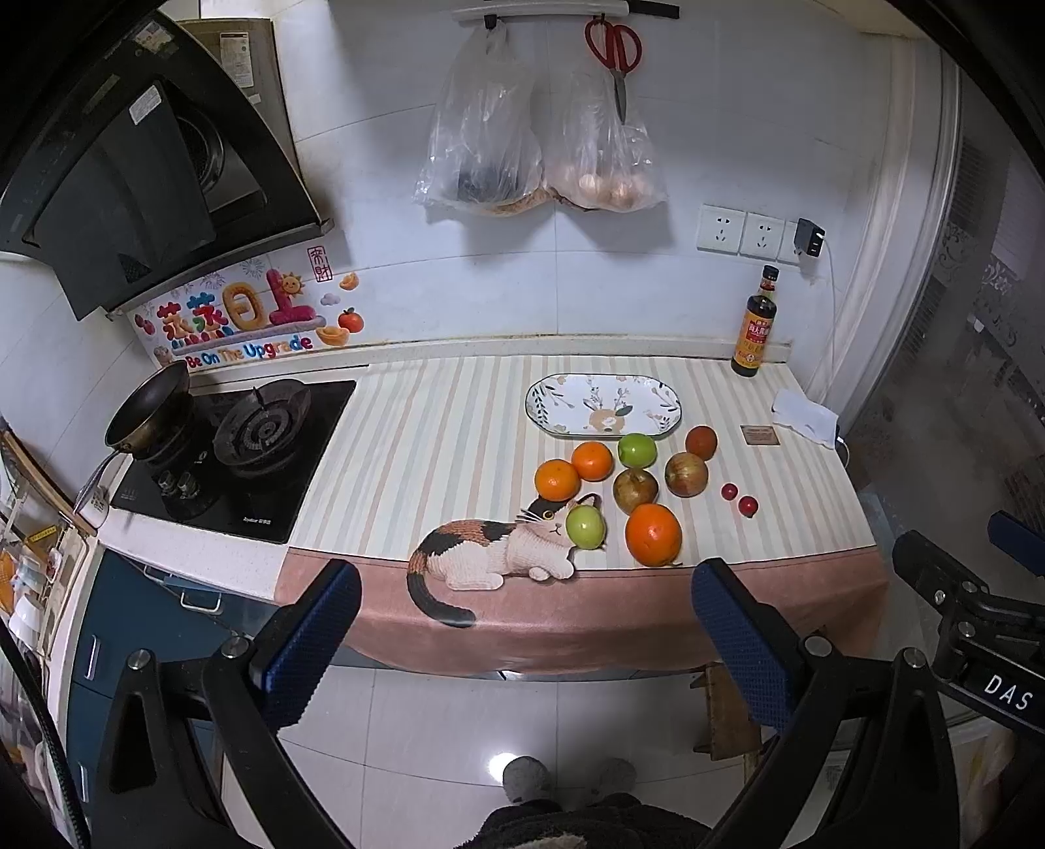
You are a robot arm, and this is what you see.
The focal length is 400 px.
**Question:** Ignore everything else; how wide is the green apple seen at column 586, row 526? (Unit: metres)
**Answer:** Around 0.051 metres, I'd say.

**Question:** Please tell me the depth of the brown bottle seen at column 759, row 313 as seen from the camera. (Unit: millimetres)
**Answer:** 630 millimetres.

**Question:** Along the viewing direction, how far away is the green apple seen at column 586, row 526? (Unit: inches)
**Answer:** About 19.5 inches.

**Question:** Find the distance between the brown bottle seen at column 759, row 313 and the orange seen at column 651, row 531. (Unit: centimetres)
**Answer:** Roughly 48.4 centimetres.

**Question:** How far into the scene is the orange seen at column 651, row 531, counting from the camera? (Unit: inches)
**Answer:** Close to 18.2 inches.

